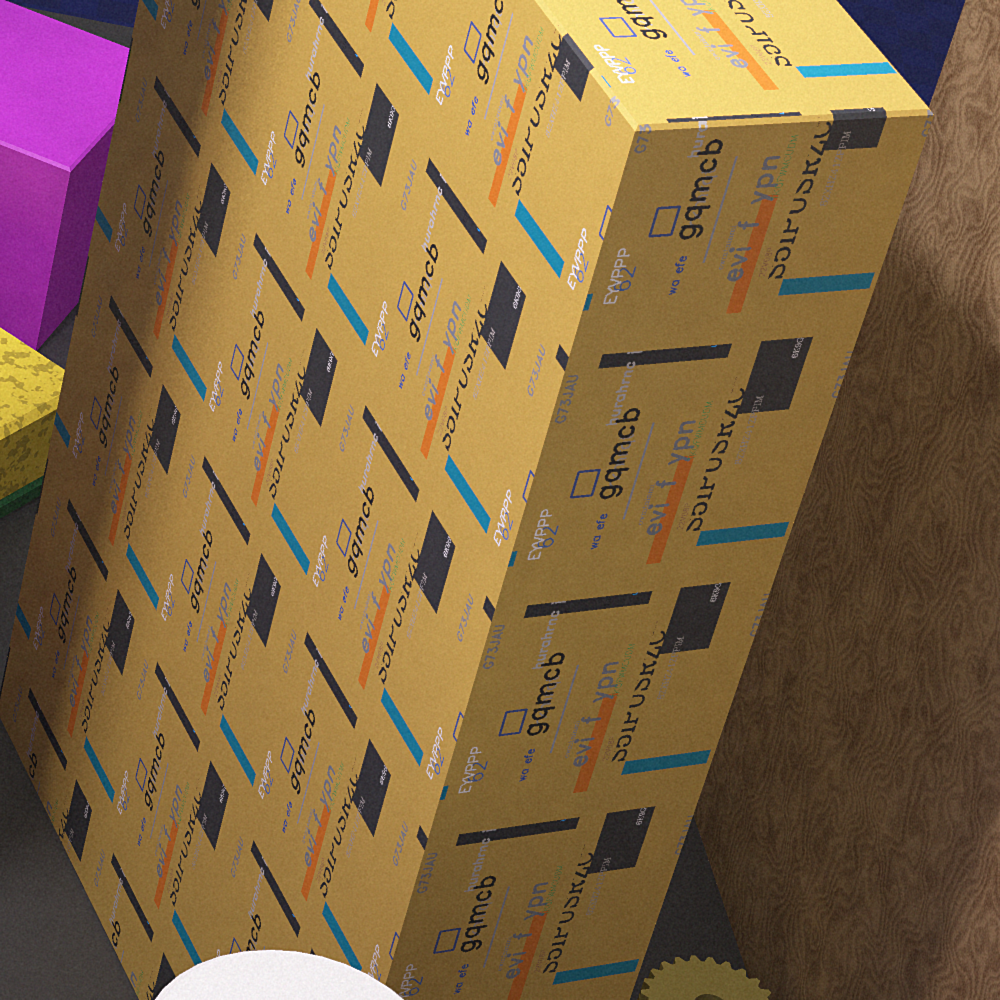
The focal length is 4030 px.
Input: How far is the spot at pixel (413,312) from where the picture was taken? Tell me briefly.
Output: 75.5 centimeters.
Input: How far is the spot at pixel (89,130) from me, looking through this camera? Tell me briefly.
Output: Approximately 107.8 centimeters.
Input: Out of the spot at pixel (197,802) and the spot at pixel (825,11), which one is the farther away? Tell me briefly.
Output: That would be the spot at pixel (197,802).
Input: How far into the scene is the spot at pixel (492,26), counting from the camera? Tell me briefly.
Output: Looks like 71.6 centimeters.
